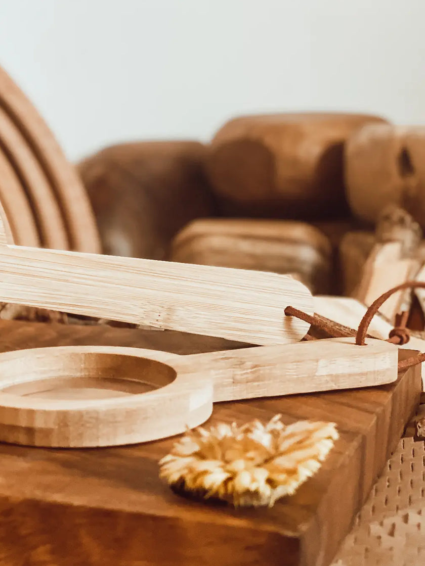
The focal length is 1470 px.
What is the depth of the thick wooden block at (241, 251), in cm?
146.1
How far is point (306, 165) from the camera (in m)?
1.537
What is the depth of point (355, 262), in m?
1.410
